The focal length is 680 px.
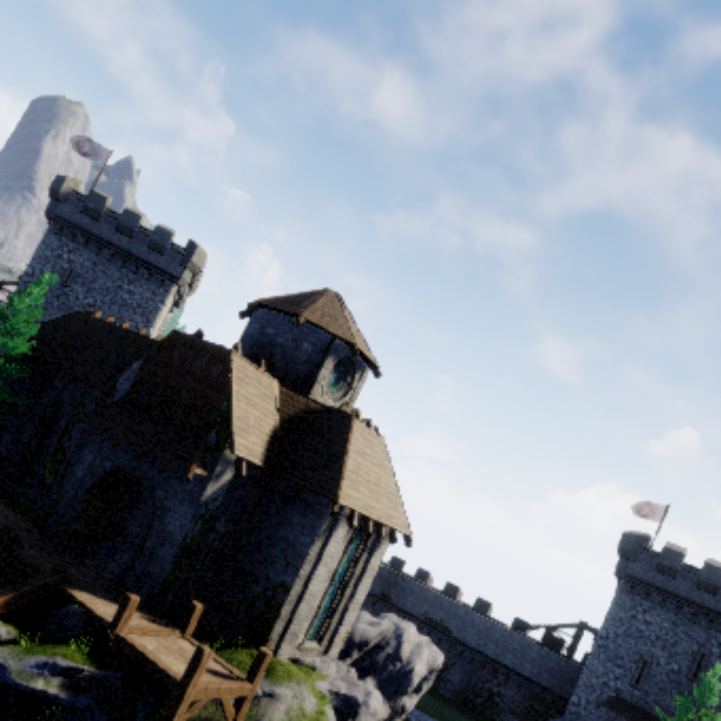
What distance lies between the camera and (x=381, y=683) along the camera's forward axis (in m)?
26.8

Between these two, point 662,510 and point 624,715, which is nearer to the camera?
point 624,715

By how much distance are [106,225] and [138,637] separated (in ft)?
124

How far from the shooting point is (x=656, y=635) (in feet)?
149

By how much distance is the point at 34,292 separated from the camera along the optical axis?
30.0 m

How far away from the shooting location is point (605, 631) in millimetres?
46602

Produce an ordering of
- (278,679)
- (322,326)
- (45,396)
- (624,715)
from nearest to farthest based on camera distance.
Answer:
(278,679), (322,326), (45,396), (624,715)

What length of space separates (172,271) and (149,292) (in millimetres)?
2357

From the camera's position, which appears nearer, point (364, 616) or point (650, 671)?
point (364, 616)

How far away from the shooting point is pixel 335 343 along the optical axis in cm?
2716

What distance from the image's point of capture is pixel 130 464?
2327 centimetres

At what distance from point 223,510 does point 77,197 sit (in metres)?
34.9

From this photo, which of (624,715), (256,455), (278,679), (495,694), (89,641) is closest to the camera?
(89,641)

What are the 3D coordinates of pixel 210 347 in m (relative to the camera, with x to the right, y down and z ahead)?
(-5.41, -0.34, 23.87)

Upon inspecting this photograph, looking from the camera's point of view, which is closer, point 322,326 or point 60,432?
point 322,326

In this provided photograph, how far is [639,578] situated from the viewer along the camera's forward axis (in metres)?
46.7

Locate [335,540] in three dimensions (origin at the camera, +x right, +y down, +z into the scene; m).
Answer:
(-0.97, 6.45, 23.39)

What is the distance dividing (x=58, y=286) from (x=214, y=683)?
38.9m

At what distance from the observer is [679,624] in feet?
148

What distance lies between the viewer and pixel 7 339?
28753 millimetres

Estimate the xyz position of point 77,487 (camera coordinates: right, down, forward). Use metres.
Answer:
(-10.54, 4.76, 24.01)

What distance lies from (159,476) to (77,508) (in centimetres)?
361

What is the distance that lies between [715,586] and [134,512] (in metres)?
37.9
